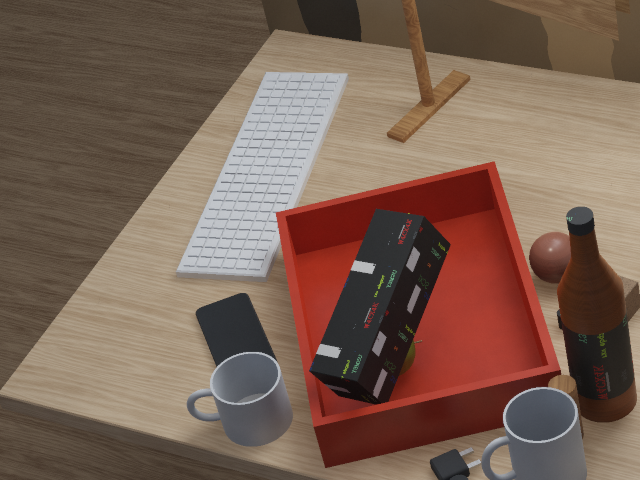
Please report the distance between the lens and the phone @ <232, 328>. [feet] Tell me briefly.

Around 8.6 ft.

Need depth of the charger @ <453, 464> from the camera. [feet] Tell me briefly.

It's about 7.7 ft away.

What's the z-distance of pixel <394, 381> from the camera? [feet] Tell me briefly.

The camera is 7.9 ft from pixel <394, 381>.

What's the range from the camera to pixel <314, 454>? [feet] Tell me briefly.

Looks like 8.0 ft.

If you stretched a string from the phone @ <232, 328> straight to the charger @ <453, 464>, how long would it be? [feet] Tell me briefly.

Somewhere around 1.3 ft.

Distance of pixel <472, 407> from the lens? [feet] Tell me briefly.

That's 7.8 ft.

